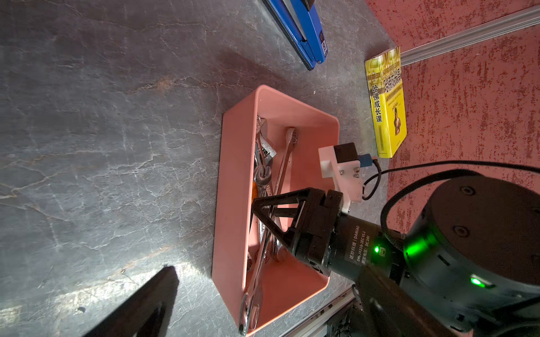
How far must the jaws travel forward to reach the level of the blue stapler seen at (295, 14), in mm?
303
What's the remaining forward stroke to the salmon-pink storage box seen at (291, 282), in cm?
10.9
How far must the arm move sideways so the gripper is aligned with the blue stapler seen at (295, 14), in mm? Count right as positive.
+43
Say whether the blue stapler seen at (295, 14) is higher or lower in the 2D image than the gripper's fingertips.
higher
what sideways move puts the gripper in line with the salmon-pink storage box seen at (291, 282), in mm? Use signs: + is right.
+33
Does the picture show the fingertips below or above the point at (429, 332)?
above
